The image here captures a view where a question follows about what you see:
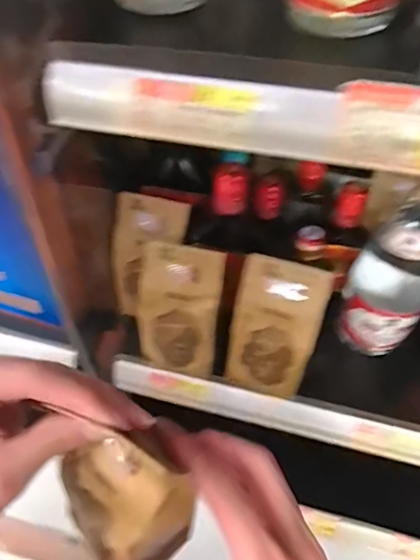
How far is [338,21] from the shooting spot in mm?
276

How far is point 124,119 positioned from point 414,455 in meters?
0.408

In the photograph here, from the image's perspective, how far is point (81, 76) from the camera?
0.235 m

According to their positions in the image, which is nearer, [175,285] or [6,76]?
[6,76]

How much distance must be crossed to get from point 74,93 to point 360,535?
2.200ft

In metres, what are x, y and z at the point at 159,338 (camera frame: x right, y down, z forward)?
(-0.048, 0.055, 0.449)

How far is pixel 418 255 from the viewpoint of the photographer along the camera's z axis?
407 millimetres

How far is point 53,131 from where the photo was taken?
1.023ft

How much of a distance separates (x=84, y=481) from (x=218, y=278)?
8.12 inches

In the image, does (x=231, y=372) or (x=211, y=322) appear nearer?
(x=211, y=322)

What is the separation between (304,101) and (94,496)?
0.223m

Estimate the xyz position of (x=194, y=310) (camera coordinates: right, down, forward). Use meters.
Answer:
(-0.014, 0.026, 0.416)

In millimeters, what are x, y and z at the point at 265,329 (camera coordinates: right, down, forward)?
(48, 42, 416)

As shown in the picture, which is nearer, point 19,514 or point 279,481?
point 279,481

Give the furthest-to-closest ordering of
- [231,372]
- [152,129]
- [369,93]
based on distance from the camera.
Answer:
[231,372], [152,129], [369,93]

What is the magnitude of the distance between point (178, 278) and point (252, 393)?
14.3 centimetres

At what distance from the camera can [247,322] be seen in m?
0.418

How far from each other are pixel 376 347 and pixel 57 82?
1.308ft

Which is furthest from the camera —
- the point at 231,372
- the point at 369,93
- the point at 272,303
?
the point at 231,372

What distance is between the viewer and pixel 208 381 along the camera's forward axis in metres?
0.479

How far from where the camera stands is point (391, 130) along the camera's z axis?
0.729 feet

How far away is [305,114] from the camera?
22.5 centimetres

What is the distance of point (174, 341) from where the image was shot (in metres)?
0.443
